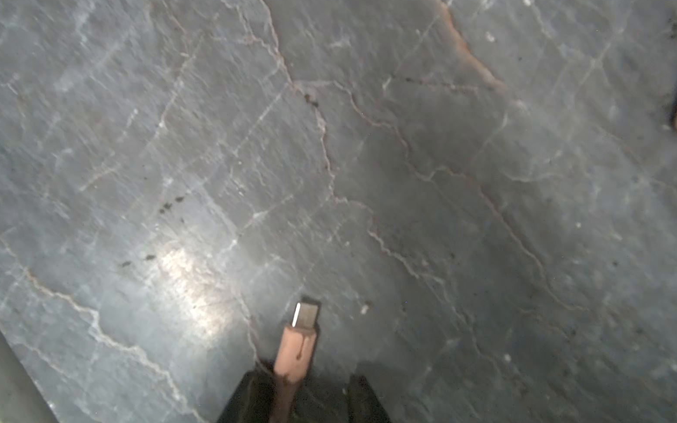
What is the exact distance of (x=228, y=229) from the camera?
94 mm

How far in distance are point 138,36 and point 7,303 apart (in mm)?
92

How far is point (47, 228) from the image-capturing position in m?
0.09

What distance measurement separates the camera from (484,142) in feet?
0.35

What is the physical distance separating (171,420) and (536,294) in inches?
5.09

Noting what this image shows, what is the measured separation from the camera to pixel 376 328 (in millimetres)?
99

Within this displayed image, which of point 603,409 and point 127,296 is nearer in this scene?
point 127,296

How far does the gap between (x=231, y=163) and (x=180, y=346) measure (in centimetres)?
5.9

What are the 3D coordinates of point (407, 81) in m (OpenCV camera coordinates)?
(0.023, -0.042, 0.105)

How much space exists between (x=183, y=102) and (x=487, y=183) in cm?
10.7

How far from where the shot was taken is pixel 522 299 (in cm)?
10.7

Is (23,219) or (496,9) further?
(496,9)

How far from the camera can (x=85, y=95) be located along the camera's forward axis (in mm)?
89

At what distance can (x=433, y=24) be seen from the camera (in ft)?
0.35

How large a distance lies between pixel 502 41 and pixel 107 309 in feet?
0.52

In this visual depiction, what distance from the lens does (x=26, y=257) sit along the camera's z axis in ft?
0.28

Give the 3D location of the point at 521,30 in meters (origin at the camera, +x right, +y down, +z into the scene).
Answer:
(0.064, -0.059, 0.112)

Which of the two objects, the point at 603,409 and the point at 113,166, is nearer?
the point at 113,166

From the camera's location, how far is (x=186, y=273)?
91 mm

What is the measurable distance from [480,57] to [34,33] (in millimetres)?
151

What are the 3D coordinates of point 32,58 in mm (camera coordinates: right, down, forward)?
(-101, -47, 87)
